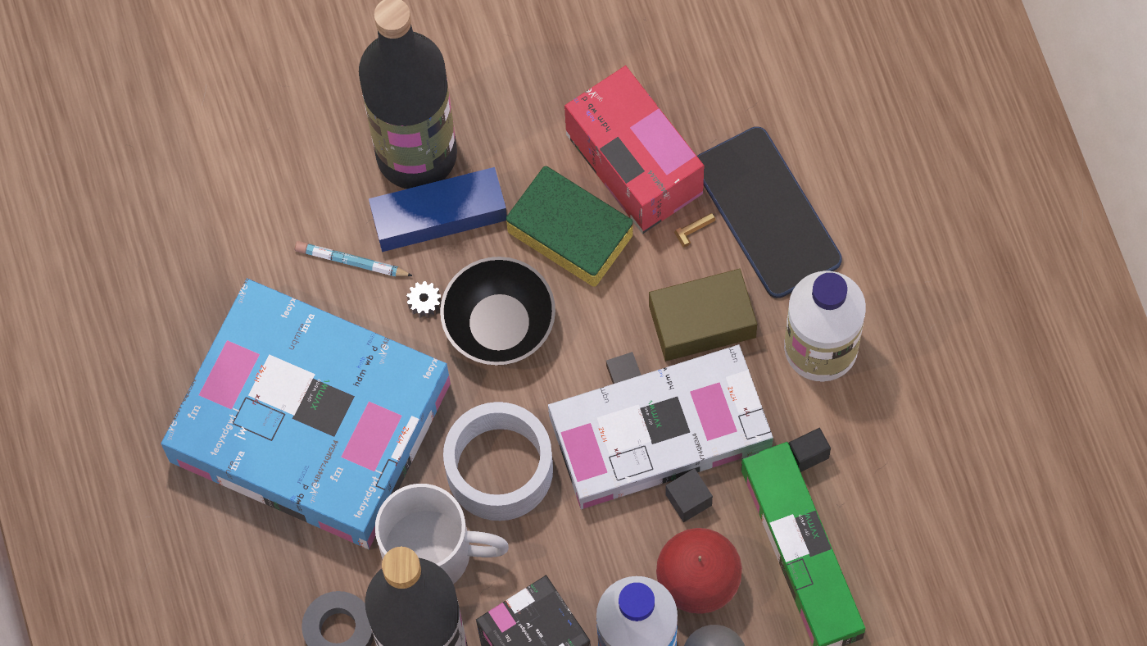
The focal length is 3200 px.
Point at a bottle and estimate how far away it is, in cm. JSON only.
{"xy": [407, 101], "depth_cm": 278.7}
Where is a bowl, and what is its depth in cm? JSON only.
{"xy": [497, 311], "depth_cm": 292.3}
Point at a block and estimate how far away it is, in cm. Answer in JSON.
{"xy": [623, 367], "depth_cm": 289.0}
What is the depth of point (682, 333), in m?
2.875
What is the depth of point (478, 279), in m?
2.919
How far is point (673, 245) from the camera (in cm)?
294.5
